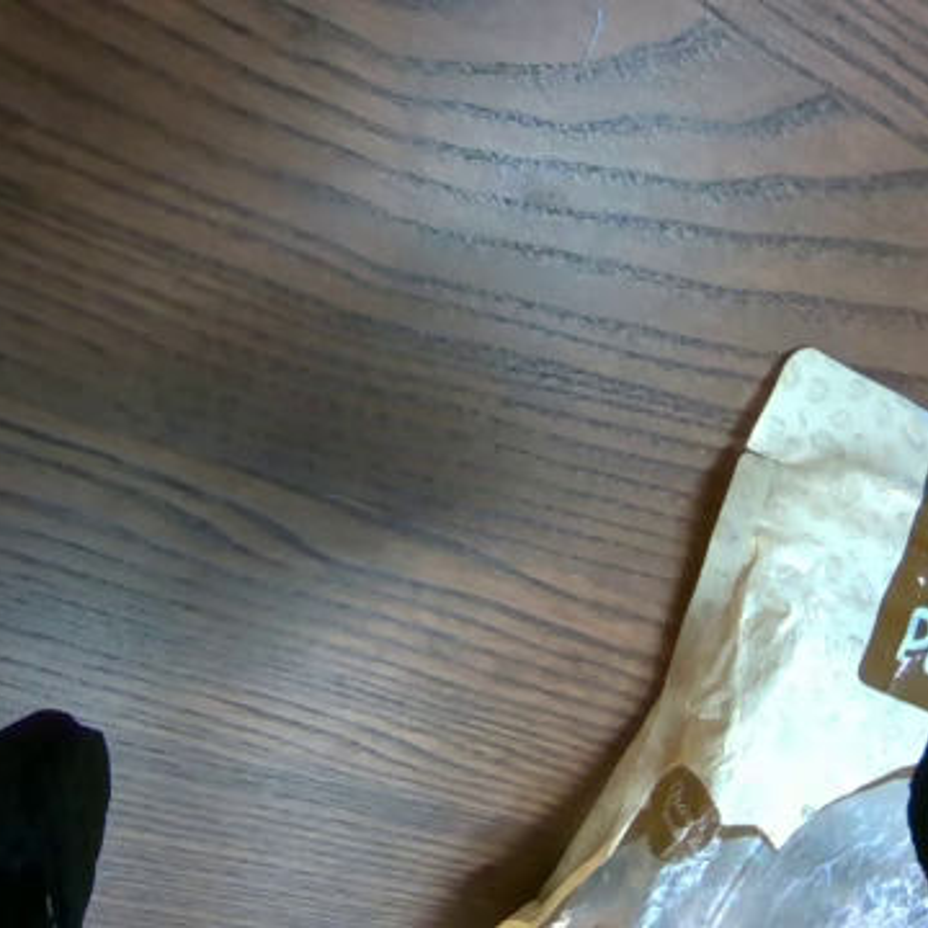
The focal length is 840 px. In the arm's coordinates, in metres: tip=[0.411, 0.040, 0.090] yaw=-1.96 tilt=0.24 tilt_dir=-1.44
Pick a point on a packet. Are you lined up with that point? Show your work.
Packet: pixel (921, 596)
Where the gripper would land: (402, 473)
Error right in the image ≈ 0.118 m
Error up in the image ≈ -0.029 m
Image right, in the arm's axes = (cos(yaw), sin(yaw)) = (cos(-1.96), sin(-1.96)) = (-0.379, -0.925)
Image up, in the arm's axes = (-sin(yaw), cos(yaw)) = (0.925, -0.379)
Move = error right × image right + error up × image up = 0.118 × (-0.379, -0.925) + (-0.029) × (0.925, -0.379) = (-0.072, -0.098) m
Target = tip + move = (0.411, 0.040) + (-0.072, -0.098) = (0.339, -0.058) m
Length of the move = √((-0.072)² + (-0.098)²) = 0.122 m
Lined up (within 0.02 m)? 0.122 ≥ 0.02, so no
